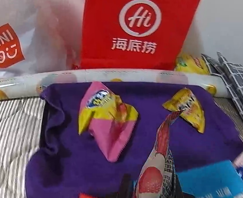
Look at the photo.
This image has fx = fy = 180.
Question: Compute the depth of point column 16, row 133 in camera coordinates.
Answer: 262 mm.

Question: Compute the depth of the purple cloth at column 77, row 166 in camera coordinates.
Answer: 227 mm.

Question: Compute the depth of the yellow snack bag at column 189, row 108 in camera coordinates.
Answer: 312 mm.

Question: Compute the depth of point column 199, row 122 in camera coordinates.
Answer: 311 mm.

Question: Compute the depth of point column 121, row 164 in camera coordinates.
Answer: 238 mm.

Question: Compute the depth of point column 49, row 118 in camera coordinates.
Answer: 260 mm.

